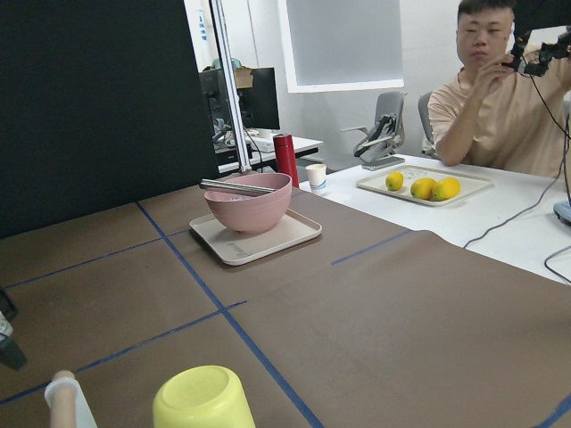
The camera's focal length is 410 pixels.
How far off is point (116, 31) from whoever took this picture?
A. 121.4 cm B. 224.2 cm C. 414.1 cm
A
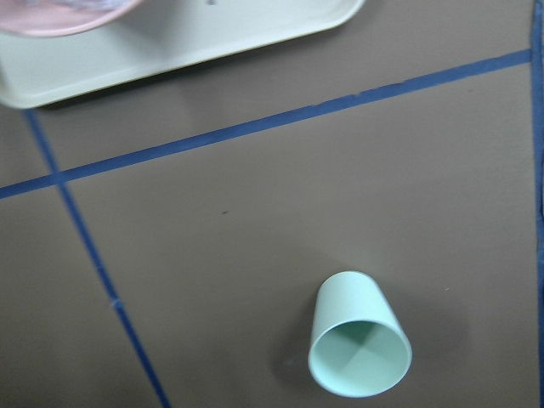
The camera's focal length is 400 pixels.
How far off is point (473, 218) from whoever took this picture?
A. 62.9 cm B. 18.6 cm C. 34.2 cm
C
